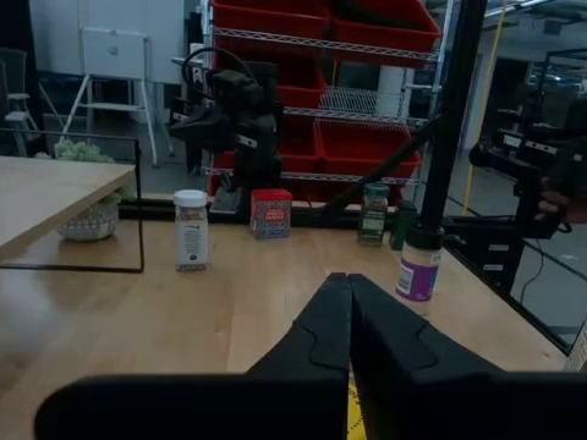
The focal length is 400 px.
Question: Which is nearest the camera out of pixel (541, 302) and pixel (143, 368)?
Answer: Pixel (143, 368)

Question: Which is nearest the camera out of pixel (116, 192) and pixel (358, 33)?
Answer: Pixel (116, 192)

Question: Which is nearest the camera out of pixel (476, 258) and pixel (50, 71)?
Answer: Pixel (476, 258)

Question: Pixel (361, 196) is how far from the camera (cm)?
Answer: 77.1 centimeters

